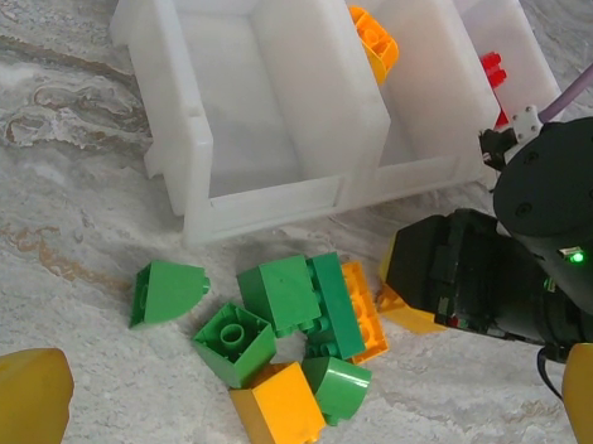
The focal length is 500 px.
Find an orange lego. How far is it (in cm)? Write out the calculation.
Location: (280, 413)
Endpoints: (245, 427), (314, 397)
Span in the image = √((314 − 245)² + (427 − 397)²) = 75 px
Physical span ≈ 4.2 cm
Distance from the camera = focal length × physical span / span in the image = 500 × 4.2 / 75 = 28.0 cm
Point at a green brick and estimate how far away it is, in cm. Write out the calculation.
Location: (235, 343)
Endpoints: (212, 369), (260, 318)
Span in the image = √((260 − 212)² + (369 − 318)²) = 70 px
Physical span ≈ 3.7 cm
Distance from the camera = focal length × physical span / span in the image = 500 × 3.7 / 70 = 26.4 cm
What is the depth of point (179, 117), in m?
0.243
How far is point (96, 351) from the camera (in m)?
0.252
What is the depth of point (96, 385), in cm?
24.7
